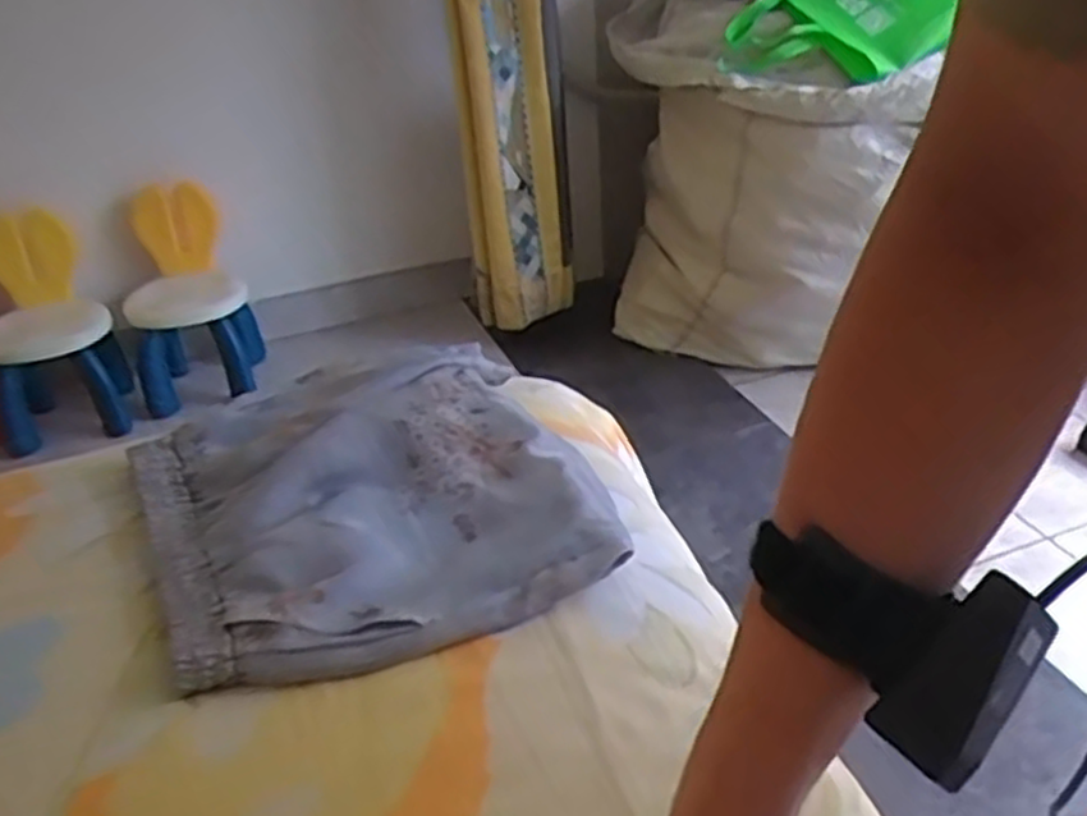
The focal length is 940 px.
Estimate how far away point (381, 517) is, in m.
0.714
